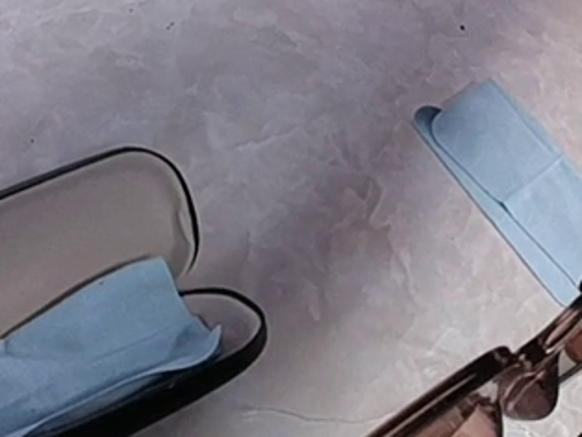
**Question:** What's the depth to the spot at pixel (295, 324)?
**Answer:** ~26.8 centimeters

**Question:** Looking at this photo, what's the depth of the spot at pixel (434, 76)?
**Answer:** ~36.7 centimeters

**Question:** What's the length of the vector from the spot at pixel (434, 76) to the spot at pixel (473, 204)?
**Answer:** ~8.8 centimeters

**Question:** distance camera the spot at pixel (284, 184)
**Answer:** ~30.5 centimeters

